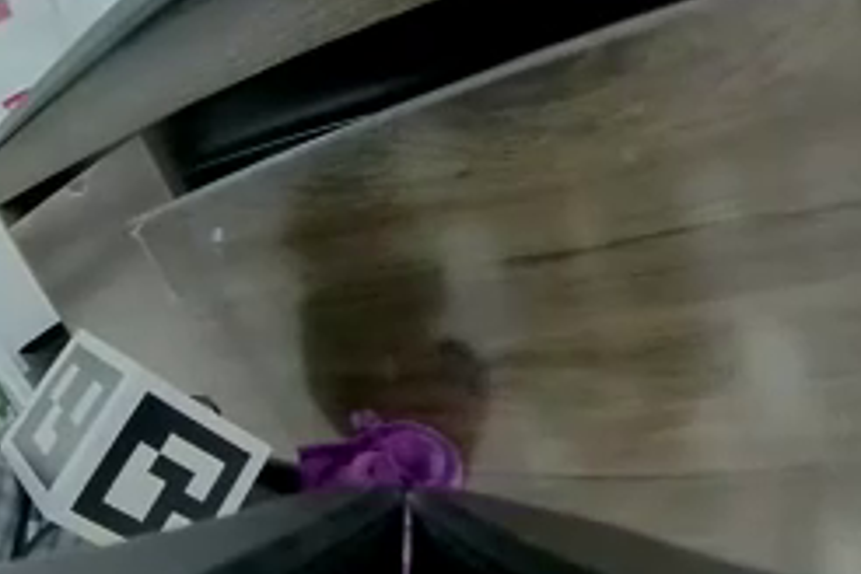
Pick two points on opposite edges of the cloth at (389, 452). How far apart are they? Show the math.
True span ~ 8.8 cm
Opposite edges: (299, 450), (460, 455)
Apparent span = sqrt((460 - 299)**2 + (455 - 450)**2) = 161 px
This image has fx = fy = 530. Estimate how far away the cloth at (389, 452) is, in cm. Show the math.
Depth = focal length * true span / apparent span = 530 * 8.8 / 161 = 29.0 cm
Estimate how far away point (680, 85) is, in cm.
15.9
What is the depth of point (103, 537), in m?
0.157
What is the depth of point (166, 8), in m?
0.256
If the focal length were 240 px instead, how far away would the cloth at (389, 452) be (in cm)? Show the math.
Depth = focal length * true span / apparent span = 240 * 8.8 / 161 = 13.1 cm
